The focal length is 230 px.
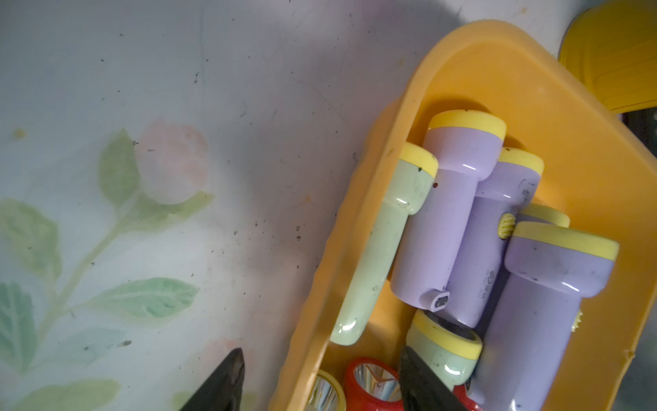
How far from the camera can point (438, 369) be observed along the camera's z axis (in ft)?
0.505

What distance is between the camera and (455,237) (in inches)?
5.91

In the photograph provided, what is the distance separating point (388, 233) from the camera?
135 millimetres

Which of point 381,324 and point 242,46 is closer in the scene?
point 242,46

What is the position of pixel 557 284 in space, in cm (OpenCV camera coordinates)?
(13.7, 3.5, 13.3)

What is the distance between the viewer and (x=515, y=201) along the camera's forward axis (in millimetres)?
157

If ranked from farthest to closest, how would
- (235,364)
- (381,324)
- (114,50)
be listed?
(381,324) > (114,50) > (235,364)

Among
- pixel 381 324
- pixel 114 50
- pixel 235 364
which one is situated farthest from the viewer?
pixel 381 324

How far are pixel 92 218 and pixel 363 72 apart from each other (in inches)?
7.40

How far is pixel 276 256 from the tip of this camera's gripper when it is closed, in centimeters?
7.7

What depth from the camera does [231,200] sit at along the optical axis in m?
0.148

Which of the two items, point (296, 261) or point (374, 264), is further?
point (296, 261)

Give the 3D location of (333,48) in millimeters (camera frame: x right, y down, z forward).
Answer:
(8, -107, 154)

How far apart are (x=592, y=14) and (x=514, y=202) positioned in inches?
7.46

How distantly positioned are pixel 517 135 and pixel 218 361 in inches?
9.96

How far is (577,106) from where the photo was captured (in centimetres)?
12.4

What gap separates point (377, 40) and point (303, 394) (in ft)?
0.663

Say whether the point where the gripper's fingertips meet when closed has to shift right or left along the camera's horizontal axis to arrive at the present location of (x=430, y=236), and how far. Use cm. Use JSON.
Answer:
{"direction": "right", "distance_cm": 7.1}

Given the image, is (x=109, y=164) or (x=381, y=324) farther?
(x=381, y=324)

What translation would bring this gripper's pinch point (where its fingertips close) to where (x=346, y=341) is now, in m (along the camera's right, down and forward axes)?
(0.016, 0.020, 0.046)

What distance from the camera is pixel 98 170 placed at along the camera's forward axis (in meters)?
0.127

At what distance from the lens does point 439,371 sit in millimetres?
154

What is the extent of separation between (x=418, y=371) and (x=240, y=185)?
0.130 m

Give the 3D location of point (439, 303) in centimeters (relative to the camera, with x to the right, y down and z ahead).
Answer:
(7.8, 5.2, 15.2)

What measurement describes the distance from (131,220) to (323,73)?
147mm

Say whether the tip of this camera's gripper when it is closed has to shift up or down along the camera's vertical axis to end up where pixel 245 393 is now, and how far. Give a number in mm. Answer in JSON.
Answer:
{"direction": "down", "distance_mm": 67}

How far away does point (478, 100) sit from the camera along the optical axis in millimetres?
140
